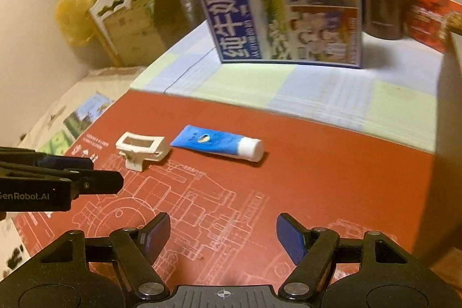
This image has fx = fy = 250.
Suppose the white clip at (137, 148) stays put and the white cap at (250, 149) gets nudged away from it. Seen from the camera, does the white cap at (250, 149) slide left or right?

Right.

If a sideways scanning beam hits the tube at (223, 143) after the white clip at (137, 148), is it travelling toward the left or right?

Right.

